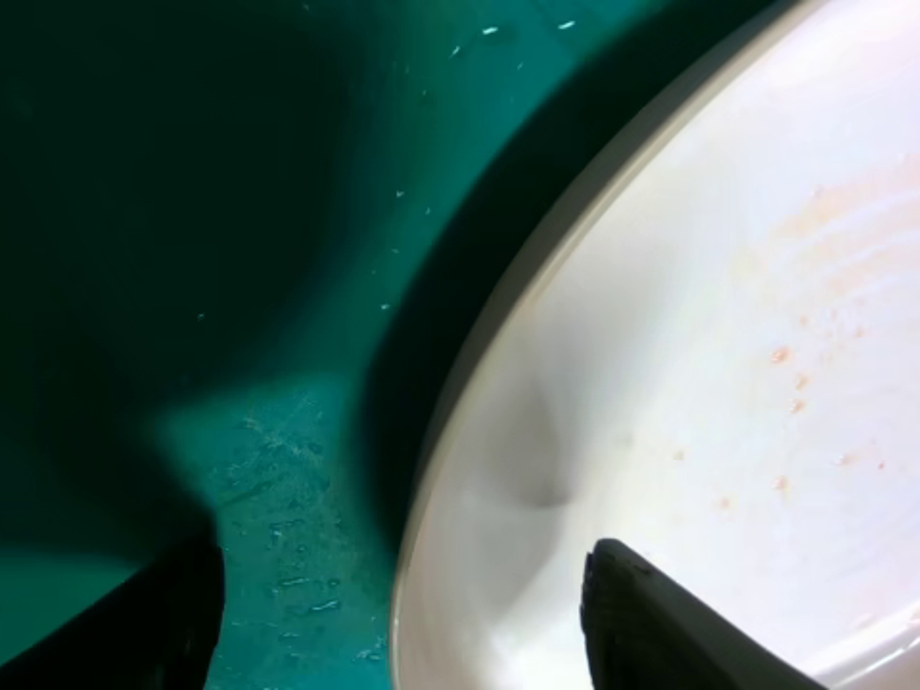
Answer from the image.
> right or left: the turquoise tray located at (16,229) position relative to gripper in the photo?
Left.
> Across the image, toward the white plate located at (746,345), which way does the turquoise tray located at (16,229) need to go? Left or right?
Right.
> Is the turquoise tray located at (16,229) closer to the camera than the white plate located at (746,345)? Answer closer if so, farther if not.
Closer.
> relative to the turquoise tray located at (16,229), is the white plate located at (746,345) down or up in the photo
Down.
